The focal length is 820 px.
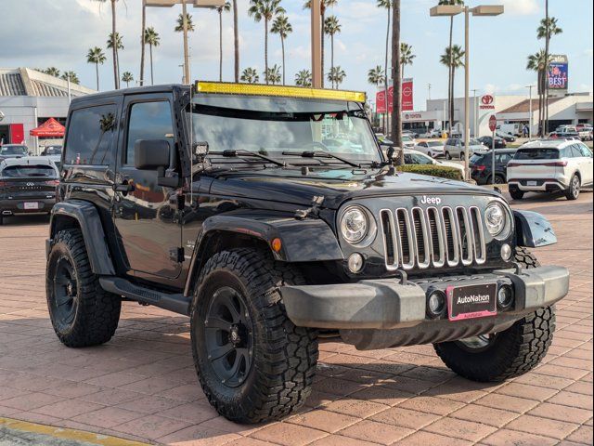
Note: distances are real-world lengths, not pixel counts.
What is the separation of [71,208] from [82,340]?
1.11 meters

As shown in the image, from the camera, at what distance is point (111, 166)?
6.64m

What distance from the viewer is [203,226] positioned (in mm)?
5125

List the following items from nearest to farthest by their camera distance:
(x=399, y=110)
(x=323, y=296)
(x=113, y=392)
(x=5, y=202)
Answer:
1. (x=323, y=296)
2. (x=113, y=392)
3. (x=5, y=202)
4. (x=399, y=110)

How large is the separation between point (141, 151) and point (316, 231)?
1559 millimetres

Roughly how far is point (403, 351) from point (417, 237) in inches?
79.3

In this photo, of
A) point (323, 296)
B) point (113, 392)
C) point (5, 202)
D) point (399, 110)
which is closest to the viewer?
point (323, 296)

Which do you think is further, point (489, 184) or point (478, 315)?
point (489, 184)

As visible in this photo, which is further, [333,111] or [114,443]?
[333,111]

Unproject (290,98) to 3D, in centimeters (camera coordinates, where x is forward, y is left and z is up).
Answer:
(621, 5, 95)

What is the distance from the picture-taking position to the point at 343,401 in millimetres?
5293

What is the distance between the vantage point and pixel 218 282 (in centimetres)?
493

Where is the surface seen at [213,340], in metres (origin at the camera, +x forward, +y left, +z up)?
(5.10, 0.52, -0.73)

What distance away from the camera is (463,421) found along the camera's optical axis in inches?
191

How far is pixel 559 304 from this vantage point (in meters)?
8.26

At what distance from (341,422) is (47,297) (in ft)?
11.5

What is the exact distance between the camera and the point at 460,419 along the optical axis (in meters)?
4.89

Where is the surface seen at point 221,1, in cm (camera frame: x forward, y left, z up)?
(1834, 170, 497)

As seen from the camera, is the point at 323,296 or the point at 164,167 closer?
the point at 323,296

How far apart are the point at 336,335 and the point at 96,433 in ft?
4.95

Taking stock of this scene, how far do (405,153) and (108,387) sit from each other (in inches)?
1039

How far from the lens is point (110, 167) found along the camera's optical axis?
21.8 feet

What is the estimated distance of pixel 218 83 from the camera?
5852 millimetres
